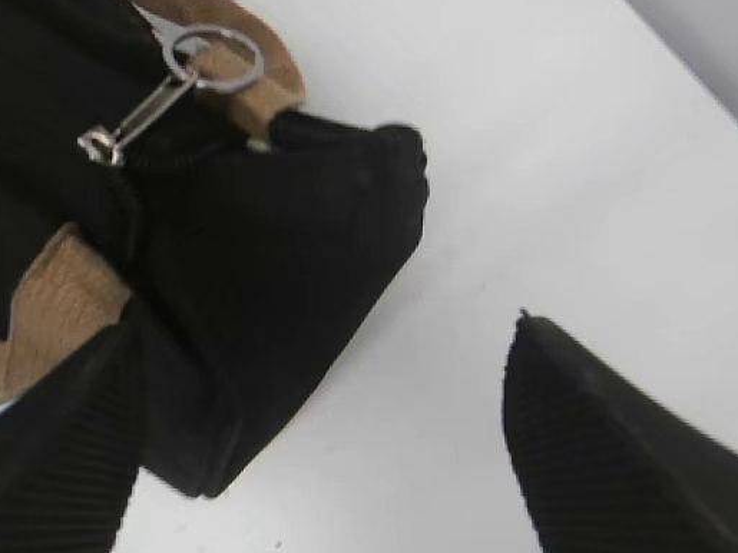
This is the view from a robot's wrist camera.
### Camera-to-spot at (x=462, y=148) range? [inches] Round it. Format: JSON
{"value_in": 14}

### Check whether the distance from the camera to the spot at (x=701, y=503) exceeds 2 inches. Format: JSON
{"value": true}

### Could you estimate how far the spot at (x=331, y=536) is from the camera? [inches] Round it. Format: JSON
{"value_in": 13}

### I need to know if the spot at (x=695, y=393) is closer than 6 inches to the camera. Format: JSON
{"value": false}

